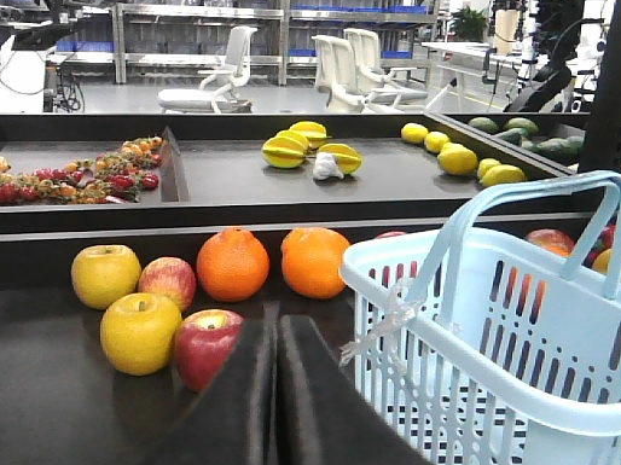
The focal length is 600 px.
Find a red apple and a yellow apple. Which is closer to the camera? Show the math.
Red apple: pixel (205, 337), depth ≈ 56.6 cm
Yellow apple: pixel (105, 271), depth ≈ 71.0 cm
Comparison: 56.6 < 71.0
Closer to the camera: red apple
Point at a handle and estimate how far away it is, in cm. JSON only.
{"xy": [619, 198], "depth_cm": 47.0}
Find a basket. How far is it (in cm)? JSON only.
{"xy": [495, 382], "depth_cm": 36.2}
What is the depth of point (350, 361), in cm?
63.1
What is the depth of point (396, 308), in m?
0.441
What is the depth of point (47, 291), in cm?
77.4
